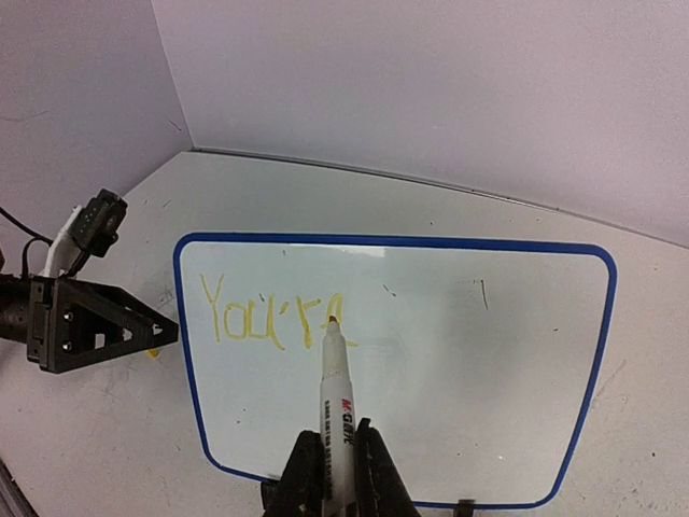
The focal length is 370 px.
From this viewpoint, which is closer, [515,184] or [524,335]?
[524,335]

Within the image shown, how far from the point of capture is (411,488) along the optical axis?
24.8cm

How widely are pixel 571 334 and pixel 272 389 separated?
20.8cm

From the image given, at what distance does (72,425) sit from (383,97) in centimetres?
67.3

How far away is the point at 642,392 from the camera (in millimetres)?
290

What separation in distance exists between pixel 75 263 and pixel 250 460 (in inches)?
8.70

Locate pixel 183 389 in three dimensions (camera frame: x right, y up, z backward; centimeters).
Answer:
(-17.3, -14.6, -37.6)

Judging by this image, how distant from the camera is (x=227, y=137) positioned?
0.84 m

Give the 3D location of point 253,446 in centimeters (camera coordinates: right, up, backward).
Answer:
(-6.8, -15.2, -27.1)

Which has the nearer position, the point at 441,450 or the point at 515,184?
the point at 441,450

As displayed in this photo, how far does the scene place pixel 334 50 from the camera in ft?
1.85

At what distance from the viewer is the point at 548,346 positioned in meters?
0.20

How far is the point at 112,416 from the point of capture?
1.156ft

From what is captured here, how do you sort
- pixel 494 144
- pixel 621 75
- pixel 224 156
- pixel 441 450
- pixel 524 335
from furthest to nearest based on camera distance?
pixel 224 156, pixel 494 144, pixel 621 75, pixel 441 450, pixel 524 335

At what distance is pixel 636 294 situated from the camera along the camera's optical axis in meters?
0.38

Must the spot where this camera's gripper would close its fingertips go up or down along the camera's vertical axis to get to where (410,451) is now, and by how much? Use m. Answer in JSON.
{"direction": "down", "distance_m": 0.088}

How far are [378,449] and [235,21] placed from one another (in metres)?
0.75

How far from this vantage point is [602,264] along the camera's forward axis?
18.9 cm

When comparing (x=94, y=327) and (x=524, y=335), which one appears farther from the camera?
(x=94, y=327)

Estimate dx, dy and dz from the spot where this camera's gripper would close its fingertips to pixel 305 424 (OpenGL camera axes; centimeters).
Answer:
(-2.6, -7.1, -16.3)

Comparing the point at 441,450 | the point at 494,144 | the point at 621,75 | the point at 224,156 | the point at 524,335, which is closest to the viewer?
the point at 524,335

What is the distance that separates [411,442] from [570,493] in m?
0.18

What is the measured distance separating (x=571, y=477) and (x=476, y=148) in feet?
1.64

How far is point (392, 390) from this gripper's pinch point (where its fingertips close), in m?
0.15

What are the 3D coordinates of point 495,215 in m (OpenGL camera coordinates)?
(0.242, 0.067, -0.529)

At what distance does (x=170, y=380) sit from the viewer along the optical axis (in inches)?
15.17

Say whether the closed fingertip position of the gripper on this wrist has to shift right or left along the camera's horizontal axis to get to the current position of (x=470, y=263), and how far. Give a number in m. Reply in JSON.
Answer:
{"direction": "right", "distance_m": 0.075}
